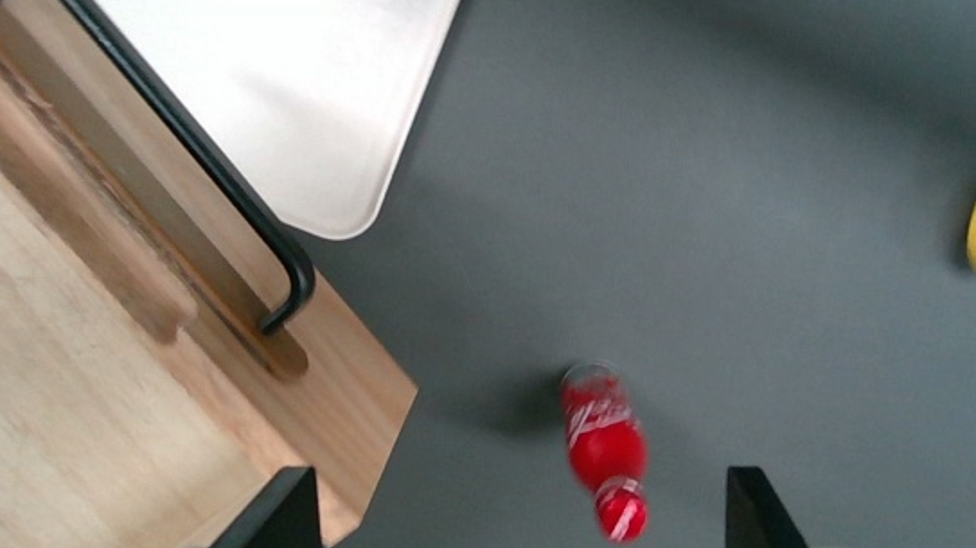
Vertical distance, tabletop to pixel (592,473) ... 14.0 centimetres
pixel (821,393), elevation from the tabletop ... 0.0 centimetres
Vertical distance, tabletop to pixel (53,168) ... 34.8 centimetres
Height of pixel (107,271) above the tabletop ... 35.3 centimetres
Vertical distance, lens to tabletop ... 54.1 centimetres
